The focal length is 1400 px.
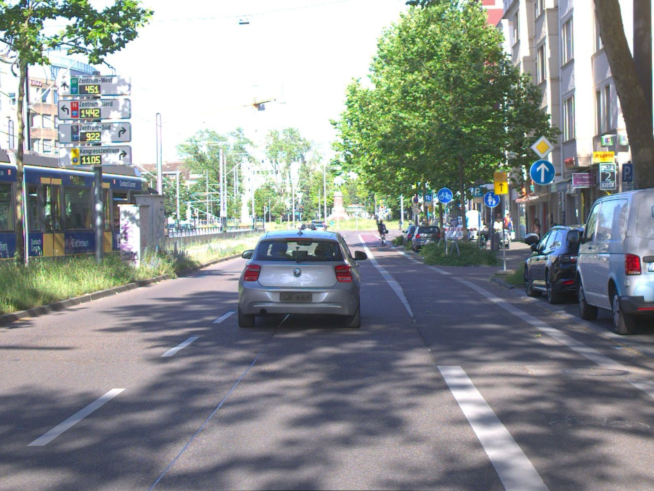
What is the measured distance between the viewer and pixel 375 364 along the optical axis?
49.7 ft

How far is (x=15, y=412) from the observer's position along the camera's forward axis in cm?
1115

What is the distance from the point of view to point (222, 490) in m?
7.95

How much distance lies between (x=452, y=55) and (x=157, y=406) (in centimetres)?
4349

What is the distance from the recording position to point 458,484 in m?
8.24

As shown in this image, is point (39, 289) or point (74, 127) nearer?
point (39, 289)

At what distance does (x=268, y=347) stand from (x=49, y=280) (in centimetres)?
911

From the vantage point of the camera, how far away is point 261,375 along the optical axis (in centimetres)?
1390

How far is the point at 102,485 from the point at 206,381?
17.2ft

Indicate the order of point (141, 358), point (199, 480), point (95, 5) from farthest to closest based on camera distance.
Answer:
point (95, 5) > point (141, 358) > point (199, 480)

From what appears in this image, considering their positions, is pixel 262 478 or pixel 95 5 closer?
pixel 262 478

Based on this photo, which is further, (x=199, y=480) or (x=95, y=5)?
(x=95, y=5)

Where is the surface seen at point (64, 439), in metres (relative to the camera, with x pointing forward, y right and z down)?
(9.82, -1.84, 1.35)

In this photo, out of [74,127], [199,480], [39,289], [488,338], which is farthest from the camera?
[74,127]

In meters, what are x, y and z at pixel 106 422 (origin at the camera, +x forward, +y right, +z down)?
(10.56, -1.67, 1.33)

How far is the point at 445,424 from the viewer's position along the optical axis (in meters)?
10.6

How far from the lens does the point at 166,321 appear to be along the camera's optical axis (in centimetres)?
2096

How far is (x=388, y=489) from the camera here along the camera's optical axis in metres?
7.97

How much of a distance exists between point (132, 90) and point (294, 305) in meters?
17.0

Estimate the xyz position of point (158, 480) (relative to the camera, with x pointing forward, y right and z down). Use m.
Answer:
(8.22, -0.99, 1.37)

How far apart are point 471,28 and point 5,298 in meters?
35.3

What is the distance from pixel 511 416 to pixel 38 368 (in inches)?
224

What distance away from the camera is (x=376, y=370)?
47.4 feet
